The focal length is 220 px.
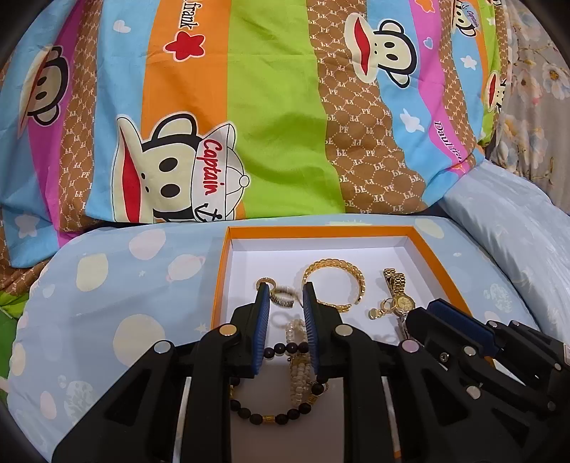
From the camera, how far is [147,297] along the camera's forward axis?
16.3 cm

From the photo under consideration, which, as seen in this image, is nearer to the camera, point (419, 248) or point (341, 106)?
point (419, 248)

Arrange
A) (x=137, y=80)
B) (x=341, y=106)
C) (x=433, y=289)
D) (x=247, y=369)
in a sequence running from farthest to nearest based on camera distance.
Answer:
(x=341, y=106) > (x=137, y=80) > (x=433, y=289) > (x=247, y=369)

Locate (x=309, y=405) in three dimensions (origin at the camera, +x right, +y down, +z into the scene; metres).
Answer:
(0.016, 0.109, 0.105)

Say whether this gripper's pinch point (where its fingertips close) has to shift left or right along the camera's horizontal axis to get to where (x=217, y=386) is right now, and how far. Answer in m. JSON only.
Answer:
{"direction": "left", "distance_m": 0.020}

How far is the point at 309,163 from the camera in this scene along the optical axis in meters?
0.309

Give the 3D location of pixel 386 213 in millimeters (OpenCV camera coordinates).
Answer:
(152, -26, 305)

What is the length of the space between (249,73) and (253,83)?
2.2 centimetres

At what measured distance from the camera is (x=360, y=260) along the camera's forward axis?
21.7cm

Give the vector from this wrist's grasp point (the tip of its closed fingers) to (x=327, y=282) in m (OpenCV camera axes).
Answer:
(0.039, 0.012, 0.063)

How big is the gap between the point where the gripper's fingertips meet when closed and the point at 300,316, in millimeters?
51

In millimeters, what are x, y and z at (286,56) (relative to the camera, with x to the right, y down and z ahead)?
(3, -286, 277)

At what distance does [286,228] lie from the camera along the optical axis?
0.211 m

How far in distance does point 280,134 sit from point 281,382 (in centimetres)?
29.6

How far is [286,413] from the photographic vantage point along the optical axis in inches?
4.00

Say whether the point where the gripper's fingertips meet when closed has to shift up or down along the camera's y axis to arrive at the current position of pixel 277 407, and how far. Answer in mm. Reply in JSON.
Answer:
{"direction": "down", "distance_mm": 79}

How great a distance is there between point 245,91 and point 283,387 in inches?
13.78

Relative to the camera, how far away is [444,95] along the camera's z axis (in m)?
0.396

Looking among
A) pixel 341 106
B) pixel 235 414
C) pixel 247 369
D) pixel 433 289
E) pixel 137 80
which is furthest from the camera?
pixel 341 106

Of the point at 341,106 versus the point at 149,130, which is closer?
the point at 149,130

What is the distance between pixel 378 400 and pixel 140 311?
0.614 feet

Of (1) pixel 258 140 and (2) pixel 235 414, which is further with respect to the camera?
(1) pixel 258 140

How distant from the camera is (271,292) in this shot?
0.182 metres

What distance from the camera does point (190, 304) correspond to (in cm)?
16.6

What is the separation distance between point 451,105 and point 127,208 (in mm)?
767

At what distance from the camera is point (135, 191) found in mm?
260

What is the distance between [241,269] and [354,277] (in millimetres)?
108
